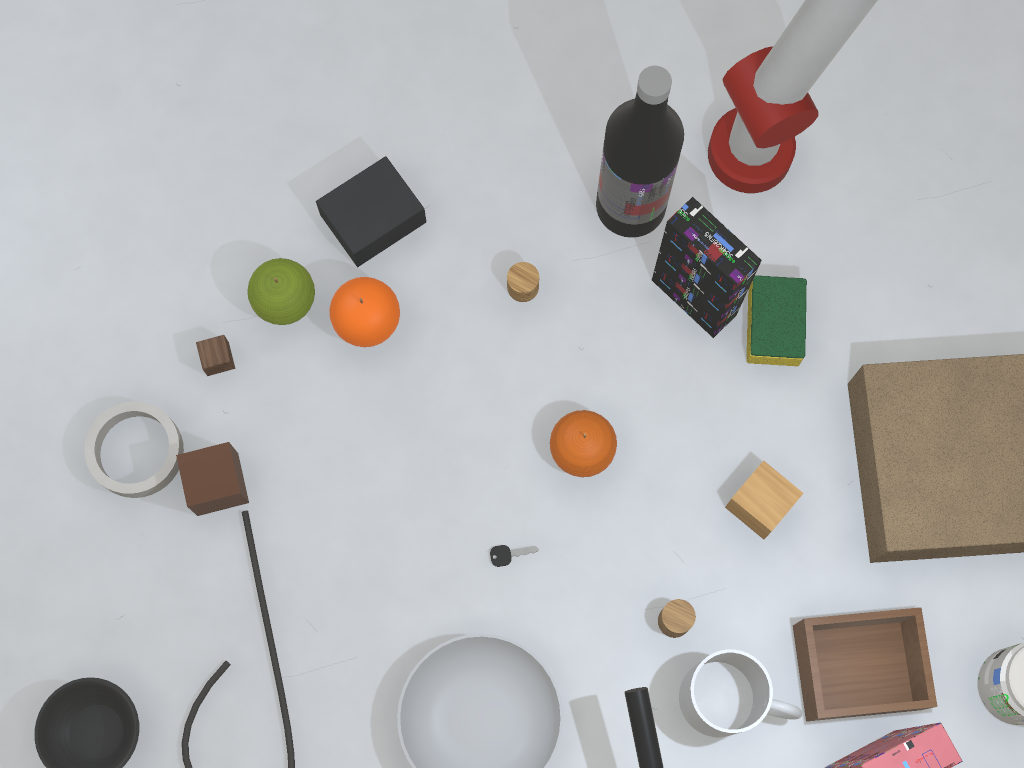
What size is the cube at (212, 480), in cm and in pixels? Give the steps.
Actual span ≈ 6.2 cm
Opposite edges: (204, 448), (220, 509)
Span in pixels = sqrt((220 - 204)^2 + (509 - 448)^2) = 63 px
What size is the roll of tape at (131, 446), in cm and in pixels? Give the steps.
Actual span ≈ 10.1 cm
Opposite edges: (100, 415), (168, 483)
Span in pixels = sqrt((168 - 100)^2 + (483 - 415)^2) = 96 px
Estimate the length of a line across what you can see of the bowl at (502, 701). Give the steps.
Actual span ≈ 15.7 cm
Opposite edges: (399, 701), (561, 701)
Span in pixels = 561 - 399 = 162 px
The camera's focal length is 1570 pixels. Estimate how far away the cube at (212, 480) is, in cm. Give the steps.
Depth = focal length * actual span / span in pixels = 1570 * 6.2 / 63 = 154.5 cm
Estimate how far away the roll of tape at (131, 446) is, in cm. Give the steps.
Depth = focal length * actual span / span in pixels = 1570 * 10.1 / 96 = 165.2 cm
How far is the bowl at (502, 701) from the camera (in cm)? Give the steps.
Depth = focal length * actual span / span in pixels = 1570 * 15.7 / 162 = 152.2 cm
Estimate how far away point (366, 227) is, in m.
1.64
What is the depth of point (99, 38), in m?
1.74
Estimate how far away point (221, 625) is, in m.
1.57
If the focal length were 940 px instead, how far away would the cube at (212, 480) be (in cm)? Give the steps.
Depth = focal length * actual span / span in pixels = 940 * 6.2 / 63 = 92.5 cm
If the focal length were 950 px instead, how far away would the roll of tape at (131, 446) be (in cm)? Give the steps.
Depth = focal length * actual span / span in pixels = 950 * 10.1 / 96 = 99.9 cm
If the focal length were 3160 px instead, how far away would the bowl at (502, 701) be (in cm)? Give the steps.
Depth = focal length * actual span / span in pixels = 3160 * 15.7 / 162 = 306.2 cm
